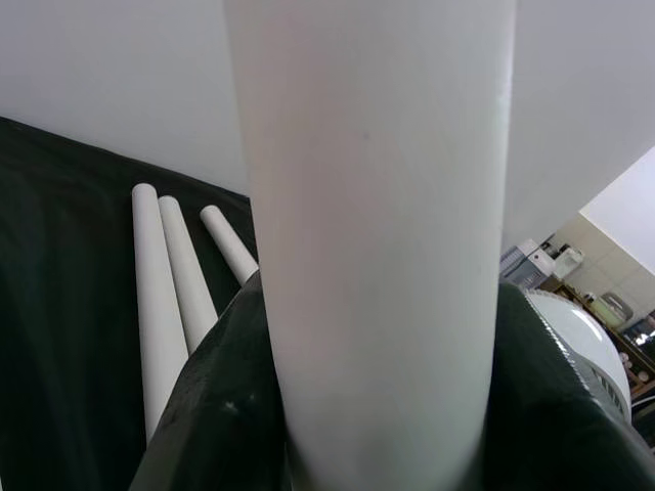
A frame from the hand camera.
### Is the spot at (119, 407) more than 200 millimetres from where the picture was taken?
yes

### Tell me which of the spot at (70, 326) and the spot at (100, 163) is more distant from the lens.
spot at (100, 163)

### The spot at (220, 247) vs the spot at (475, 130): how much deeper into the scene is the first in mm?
443

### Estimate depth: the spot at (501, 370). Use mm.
60

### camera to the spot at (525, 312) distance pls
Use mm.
67

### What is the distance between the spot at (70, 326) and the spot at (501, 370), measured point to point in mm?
323

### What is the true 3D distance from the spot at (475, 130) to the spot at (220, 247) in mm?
470

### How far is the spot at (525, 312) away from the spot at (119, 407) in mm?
288

